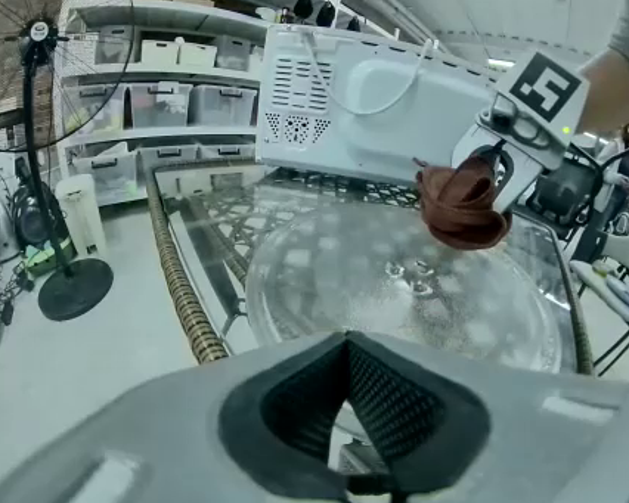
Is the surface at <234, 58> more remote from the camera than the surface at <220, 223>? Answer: Yep.
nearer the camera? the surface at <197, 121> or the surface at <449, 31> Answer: The surface at <197, 121>.
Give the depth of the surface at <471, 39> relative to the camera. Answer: 2.08 m.
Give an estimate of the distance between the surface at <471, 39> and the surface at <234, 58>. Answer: 3.84 m.
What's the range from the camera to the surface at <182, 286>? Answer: 0.14 m.
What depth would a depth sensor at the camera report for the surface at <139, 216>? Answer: 1.41 m.
